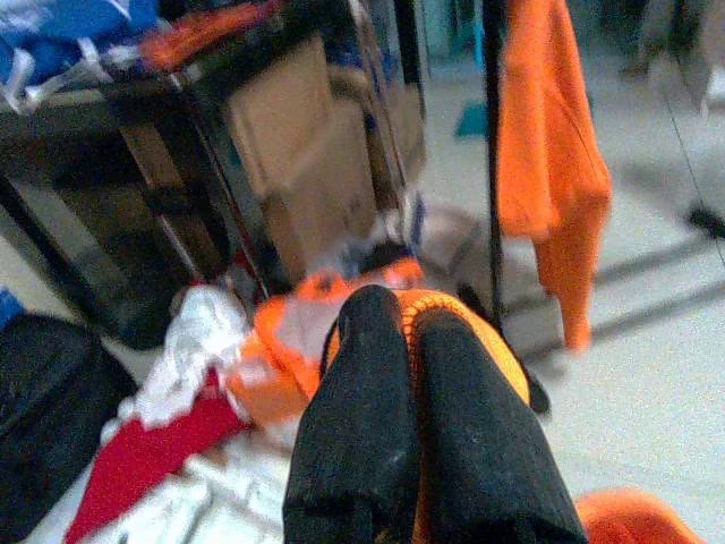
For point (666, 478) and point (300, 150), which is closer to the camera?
point (666, 478)

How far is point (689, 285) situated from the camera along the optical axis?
3.145 feet

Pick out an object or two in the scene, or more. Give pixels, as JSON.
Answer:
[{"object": "orange garment", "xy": [496, 349]}]

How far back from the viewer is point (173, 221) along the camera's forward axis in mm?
1007

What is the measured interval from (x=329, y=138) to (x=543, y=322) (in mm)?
624

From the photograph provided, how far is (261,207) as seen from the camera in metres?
0.92

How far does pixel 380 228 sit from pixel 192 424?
699mm

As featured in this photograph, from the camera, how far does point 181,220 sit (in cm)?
99.5

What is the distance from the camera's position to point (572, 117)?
61.6 centimetres

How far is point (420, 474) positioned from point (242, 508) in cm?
86.1

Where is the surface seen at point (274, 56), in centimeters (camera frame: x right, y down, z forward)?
(-17.6, -42.8, 90.1)

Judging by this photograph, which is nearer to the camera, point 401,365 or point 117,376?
point 401,365

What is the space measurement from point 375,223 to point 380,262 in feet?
0.82

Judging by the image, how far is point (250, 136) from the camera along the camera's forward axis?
866mm

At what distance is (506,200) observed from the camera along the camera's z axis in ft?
2.14

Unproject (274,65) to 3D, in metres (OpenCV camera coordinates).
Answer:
(-0.178, -0.415, 0.912)

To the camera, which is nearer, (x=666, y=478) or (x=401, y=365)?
(x=401, y=365)

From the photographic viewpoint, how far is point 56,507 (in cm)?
91.3
